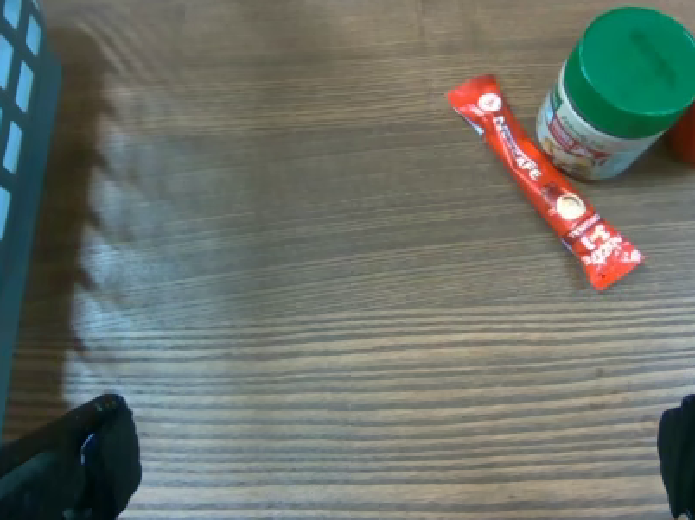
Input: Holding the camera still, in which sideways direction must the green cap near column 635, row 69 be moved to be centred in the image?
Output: left
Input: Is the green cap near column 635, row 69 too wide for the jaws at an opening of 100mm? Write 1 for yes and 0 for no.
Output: 0
